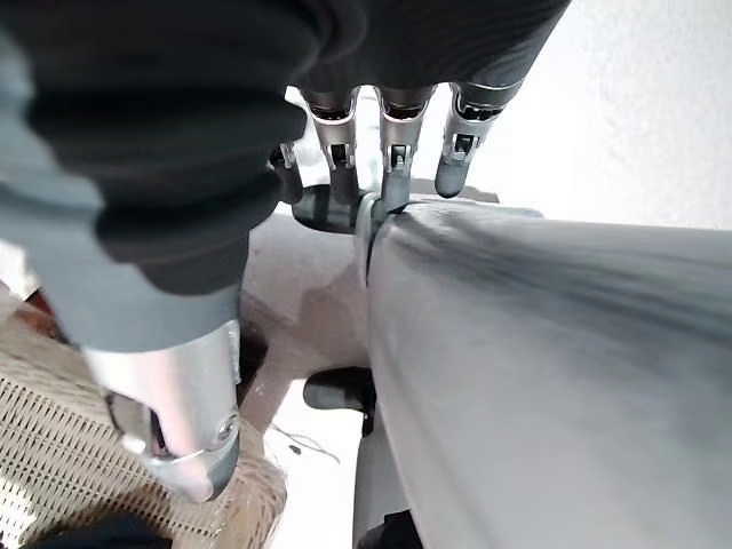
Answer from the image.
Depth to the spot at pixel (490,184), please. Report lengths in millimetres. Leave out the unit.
520

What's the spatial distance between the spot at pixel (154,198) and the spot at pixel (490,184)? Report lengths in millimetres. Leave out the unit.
543

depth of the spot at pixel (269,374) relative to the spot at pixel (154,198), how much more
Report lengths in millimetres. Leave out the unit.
562

